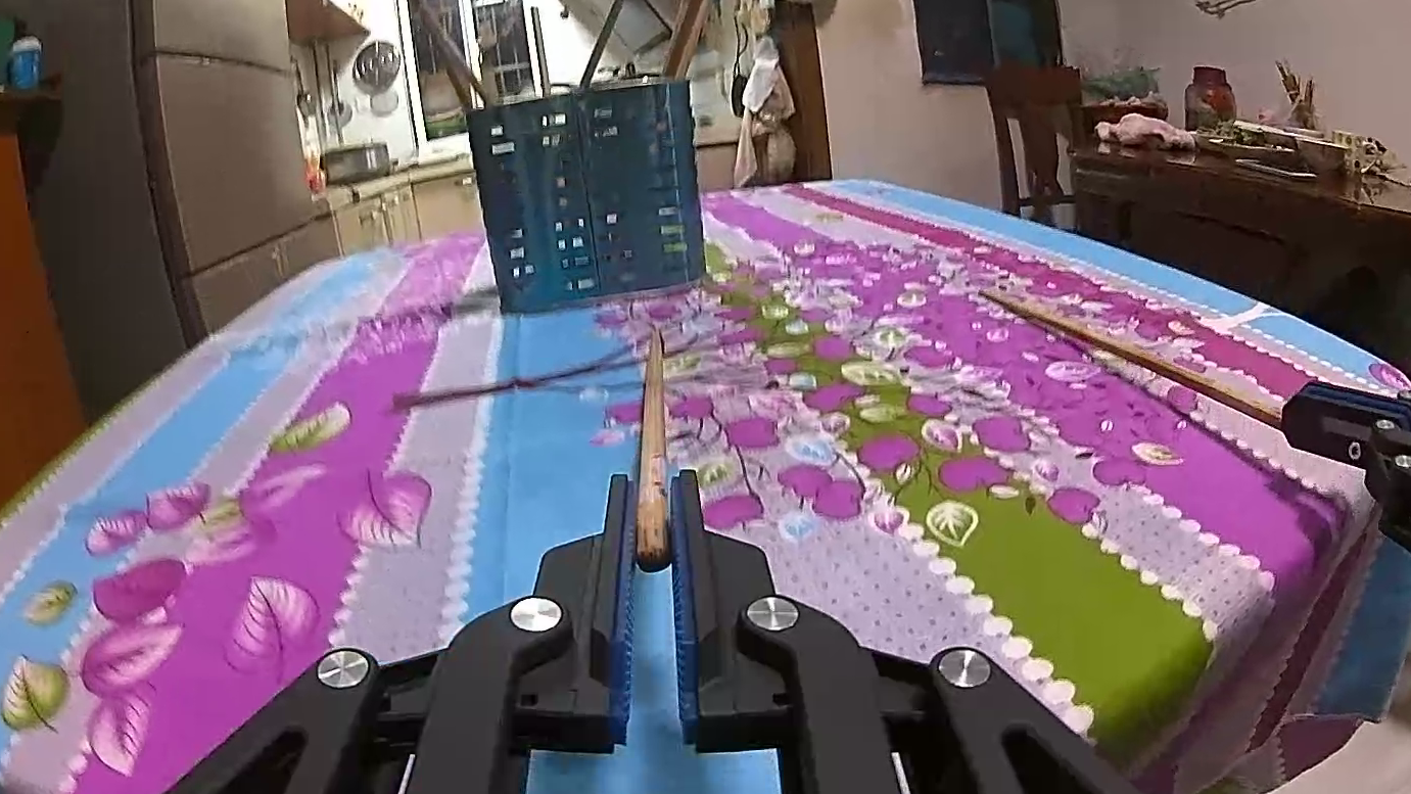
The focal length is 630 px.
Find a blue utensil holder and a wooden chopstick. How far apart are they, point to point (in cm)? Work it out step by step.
Blue utensil holder: pixel (591, 203), depth ≈ 39.9 cm
Wooden chopstick: pixel (1039, 315), depth ≈ 29.5 cm
Offset in the image plane ≈ 26.0 cm
Depth offset = 39.9 - 29.5 = 10.4 cm
Straight-line distance = √(offset in the image plane² + depth offset²) = √(26.0² + 10.4²) = 28.0 cm
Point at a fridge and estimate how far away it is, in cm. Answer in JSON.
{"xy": [177, 208], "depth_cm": 73.2}
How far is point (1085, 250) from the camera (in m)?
0.407
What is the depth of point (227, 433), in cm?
28.7
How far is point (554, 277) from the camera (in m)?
0.415
